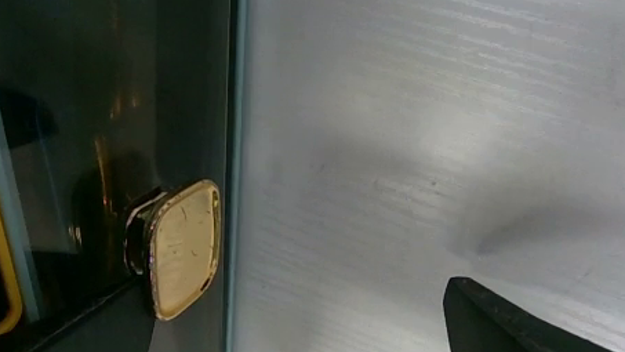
<question>How close are the fingertips to the gold handle, distance-wise? [millimeters]</question>
<answer>Straight-line range from the fingertips to the gold handle: 33 mm.</answer>
